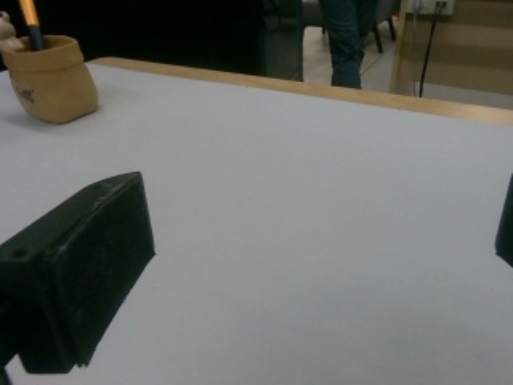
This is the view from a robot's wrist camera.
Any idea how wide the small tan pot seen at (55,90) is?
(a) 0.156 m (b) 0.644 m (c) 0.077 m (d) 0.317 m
(c) 0.077 m
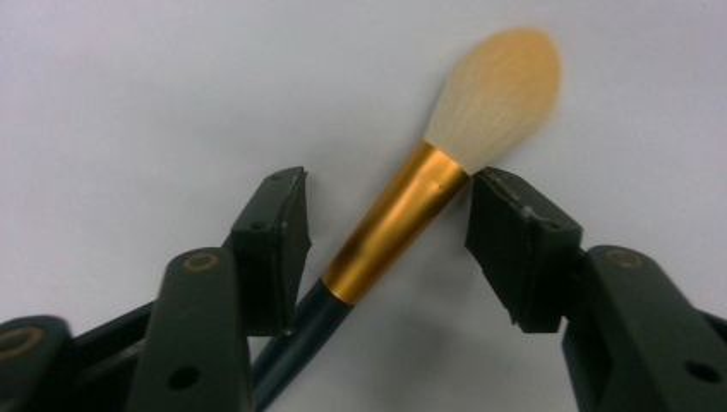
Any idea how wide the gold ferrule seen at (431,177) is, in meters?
0.012 m
